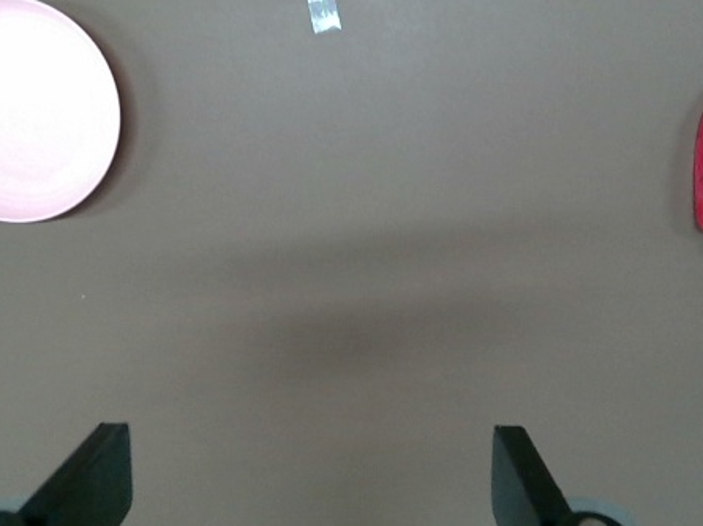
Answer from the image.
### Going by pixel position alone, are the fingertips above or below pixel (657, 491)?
above

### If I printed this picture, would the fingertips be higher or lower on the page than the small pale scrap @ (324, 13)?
lower

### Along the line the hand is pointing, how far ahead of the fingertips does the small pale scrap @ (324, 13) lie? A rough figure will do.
39cm

